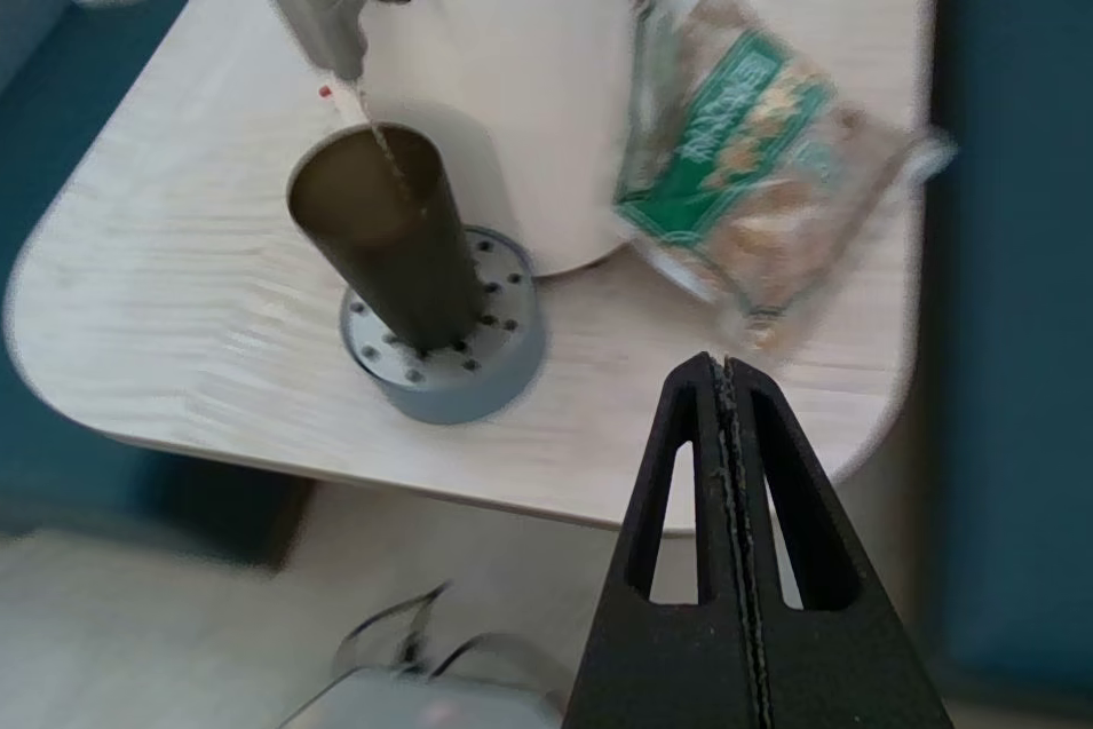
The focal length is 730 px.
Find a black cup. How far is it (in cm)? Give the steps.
Location: (374, 213)
Opposite edges: (327, 141), (479, 316)
Size in the image = √((479 - 327)² + (316 - 141)²) = 232 px
Real size ≈ 12.1 cm
Distance from the camera = focal length × real size / size in the image = 730 × 12.1 / 232 = 38.1 cm
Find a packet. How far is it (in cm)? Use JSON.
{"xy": [761, 161], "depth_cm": 45.0}
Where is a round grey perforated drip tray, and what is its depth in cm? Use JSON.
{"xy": [450, 385], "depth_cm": 42.8}
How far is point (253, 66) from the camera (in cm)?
62.4
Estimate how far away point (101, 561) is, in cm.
120.1
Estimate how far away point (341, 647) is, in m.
1.11
